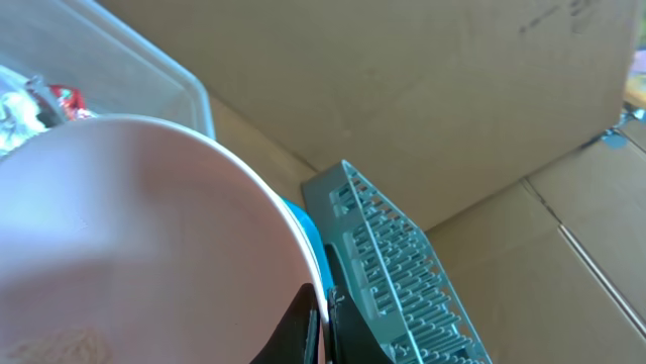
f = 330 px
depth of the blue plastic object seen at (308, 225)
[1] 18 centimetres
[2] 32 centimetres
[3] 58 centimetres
[3]
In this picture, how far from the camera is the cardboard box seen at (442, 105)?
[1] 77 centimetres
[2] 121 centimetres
[1]
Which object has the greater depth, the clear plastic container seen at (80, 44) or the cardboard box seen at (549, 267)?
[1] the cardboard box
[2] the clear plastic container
[1]
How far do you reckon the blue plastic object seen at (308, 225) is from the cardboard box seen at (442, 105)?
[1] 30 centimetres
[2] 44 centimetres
[2]
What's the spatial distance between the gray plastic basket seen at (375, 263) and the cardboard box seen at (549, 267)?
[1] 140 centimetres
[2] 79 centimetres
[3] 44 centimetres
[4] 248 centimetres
[2]
